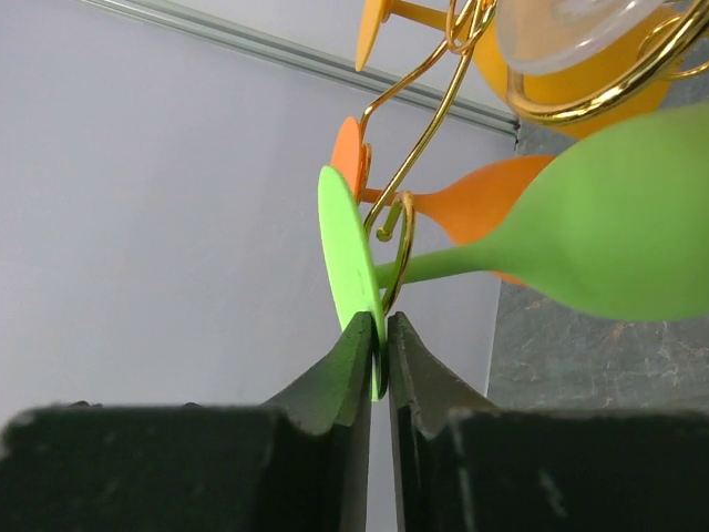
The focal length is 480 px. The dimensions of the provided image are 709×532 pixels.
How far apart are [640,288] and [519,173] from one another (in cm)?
14.0

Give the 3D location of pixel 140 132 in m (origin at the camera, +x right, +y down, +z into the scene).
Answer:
(-0.324, -0.203, 0.747)

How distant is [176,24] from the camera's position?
0.760 metres

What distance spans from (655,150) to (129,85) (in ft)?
2.585

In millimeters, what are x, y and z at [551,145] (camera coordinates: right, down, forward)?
(294, -179, 695)

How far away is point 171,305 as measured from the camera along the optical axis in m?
0.728

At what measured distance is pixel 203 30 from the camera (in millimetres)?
765

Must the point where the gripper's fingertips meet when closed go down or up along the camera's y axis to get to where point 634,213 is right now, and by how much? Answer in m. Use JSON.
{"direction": "up", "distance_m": 0.033}

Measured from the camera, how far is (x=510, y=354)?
69.0 cm

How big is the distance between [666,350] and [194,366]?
2.001ft

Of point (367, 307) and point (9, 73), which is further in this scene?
point (9, 73)

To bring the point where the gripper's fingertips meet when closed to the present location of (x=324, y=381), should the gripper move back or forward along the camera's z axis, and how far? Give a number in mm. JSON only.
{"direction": "back", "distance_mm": 58}

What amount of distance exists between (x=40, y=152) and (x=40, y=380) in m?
0.323

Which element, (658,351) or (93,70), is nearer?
(658,351)

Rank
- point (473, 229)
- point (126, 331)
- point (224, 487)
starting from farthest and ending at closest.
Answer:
point (126, 331) > point (473, 229) > point (224, 487)

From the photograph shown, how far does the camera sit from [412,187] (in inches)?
33.05

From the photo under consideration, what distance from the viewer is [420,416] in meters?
0.072

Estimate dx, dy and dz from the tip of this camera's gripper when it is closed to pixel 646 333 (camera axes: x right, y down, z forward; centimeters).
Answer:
(28.0, 4.9, 30.2)

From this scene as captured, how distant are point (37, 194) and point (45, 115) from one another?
0.117 metres

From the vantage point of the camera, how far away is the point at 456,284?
83.1 cm

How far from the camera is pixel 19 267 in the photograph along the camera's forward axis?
69.2 cm

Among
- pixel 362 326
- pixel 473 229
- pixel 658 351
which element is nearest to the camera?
pixel 362 326

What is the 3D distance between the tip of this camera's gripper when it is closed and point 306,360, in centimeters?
63.2

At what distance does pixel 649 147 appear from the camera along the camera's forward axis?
5.42 inches

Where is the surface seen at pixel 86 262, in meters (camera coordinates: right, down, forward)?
(-0.383, -0.005, 0.710)

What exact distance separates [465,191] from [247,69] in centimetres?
63.5

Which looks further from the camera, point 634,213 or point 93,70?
point 93,70
